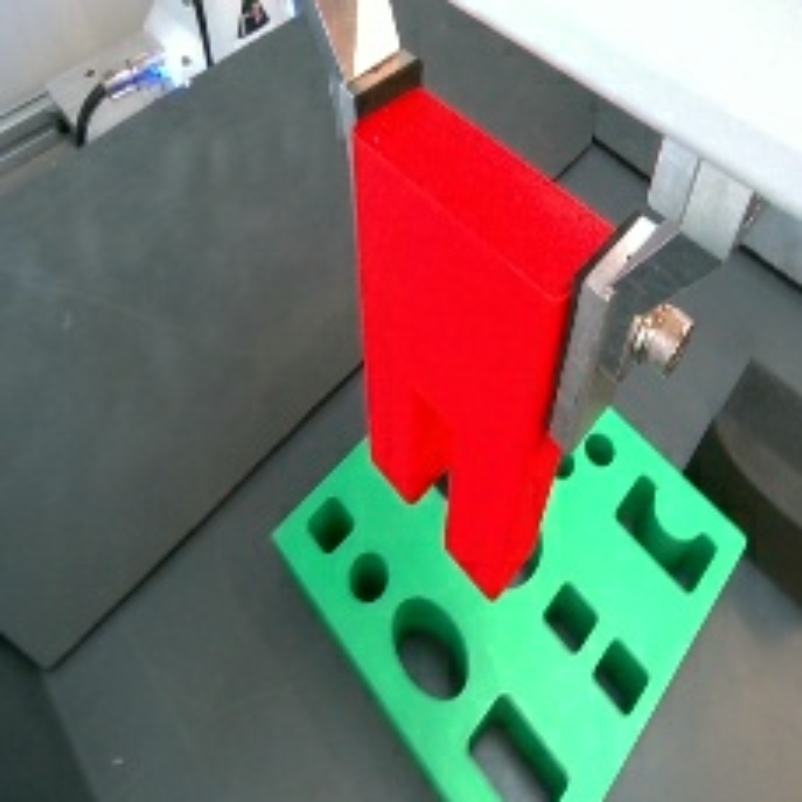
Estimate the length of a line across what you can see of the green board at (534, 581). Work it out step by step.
Actual span ≈ 22.9 cm
Edge pixels: (393, 723), (660, 456)
Span in the image = √((660 − 393)² + (723 − 456)²) = 378 px
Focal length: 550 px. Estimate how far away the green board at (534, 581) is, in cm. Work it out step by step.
Depth = focal length × actual span ÷ span in the image = 550 × 22.9 ÷ 378 = 33.3 cm
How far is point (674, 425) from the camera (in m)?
0.47
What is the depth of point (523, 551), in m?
0.18
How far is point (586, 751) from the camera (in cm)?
31.1
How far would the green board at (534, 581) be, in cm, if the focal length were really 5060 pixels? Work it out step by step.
Depth = focal length × actual span ÷ span in the image = 5060 × 22.9 ÷ 378 = 306.5 cm
